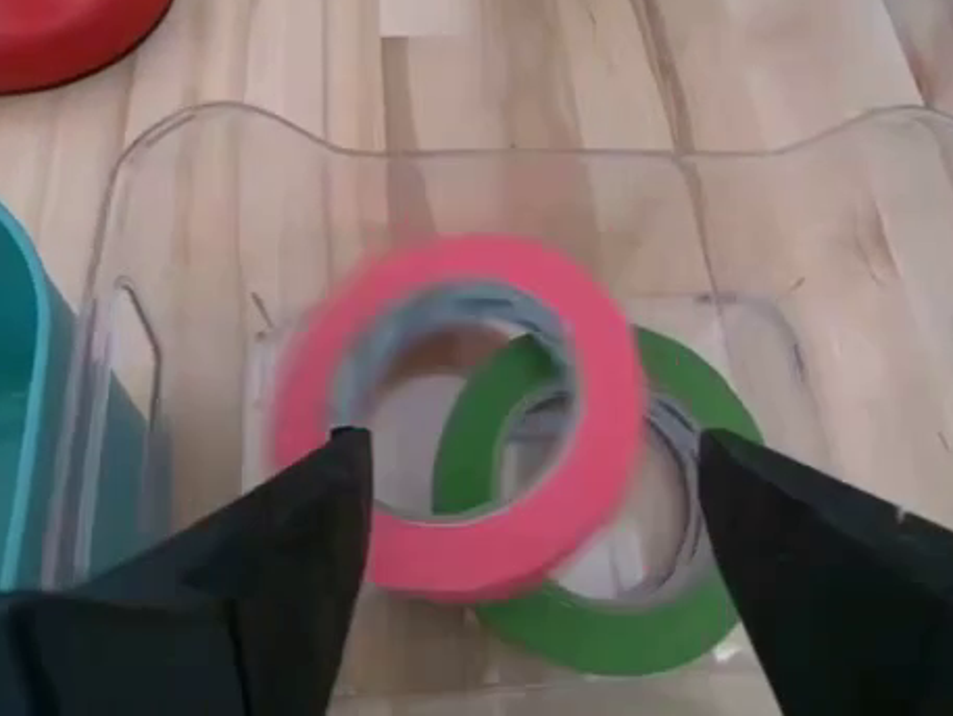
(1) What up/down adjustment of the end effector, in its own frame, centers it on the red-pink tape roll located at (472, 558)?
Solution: Down 63mm
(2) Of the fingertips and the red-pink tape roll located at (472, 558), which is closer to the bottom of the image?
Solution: The red-pink tape roll located at (472, 558)
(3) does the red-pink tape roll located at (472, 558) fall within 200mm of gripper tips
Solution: Yes
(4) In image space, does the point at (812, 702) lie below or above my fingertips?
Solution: Below
